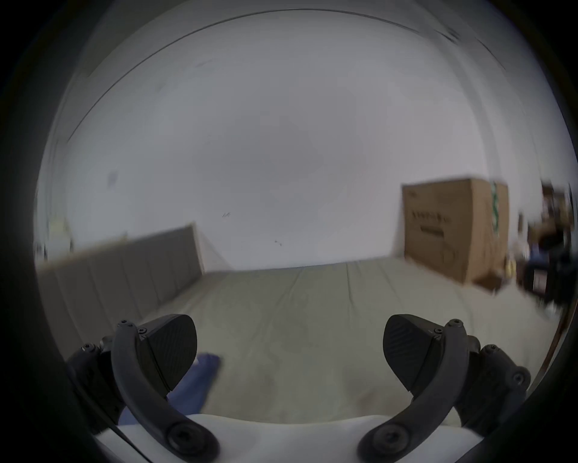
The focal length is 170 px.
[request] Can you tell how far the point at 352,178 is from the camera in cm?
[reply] Roughly 101.2 centimeters.
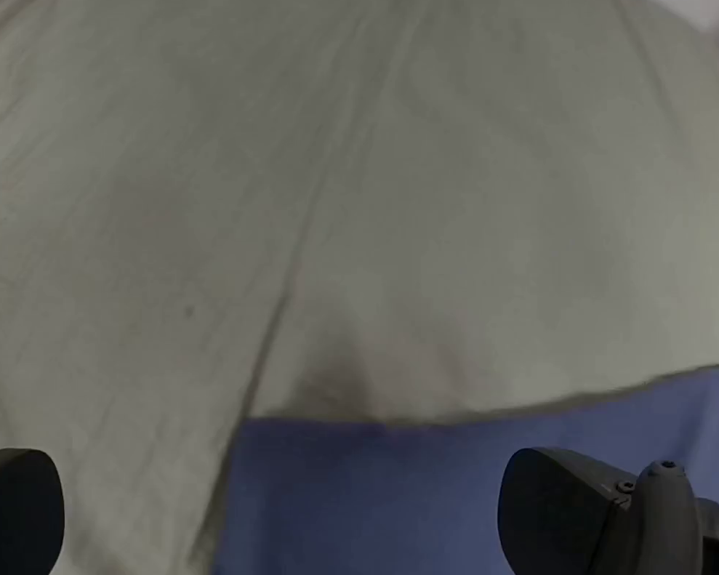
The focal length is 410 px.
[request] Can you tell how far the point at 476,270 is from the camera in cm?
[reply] Roughly 21.7 centimeters.
